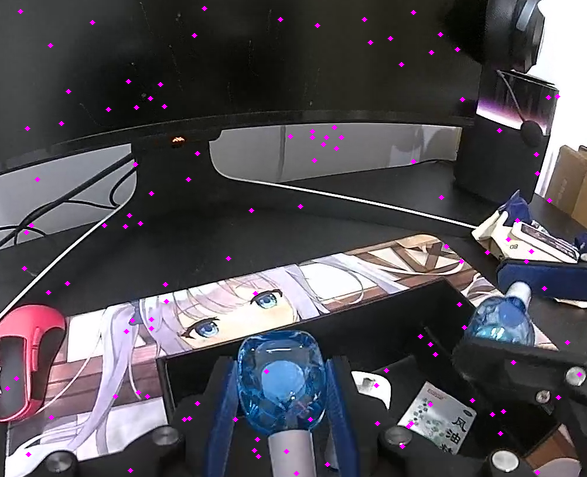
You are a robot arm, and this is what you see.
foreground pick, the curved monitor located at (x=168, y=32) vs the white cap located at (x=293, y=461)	the white cap
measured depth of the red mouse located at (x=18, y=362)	18.1 centimeters
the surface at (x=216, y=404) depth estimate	8.8 centimeters
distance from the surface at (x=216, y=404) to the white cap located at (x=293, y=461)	3.4 centimeters
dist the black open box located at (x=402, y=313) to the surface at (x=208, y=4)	23.5 centimeters
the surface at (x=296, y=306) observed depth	28.8 centimeters
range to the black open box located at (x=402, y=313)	20.7 centimeters
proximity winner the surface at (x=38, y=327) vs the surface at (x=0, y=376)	the surface at (x=0, y=376)
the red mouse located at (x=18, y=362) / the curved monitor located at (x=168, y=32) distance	24.3 centimeters
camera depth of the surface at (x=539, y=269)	14.0 centimeters
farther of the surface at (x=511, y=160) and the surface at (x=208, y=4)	the surface at (x=511, y=160)
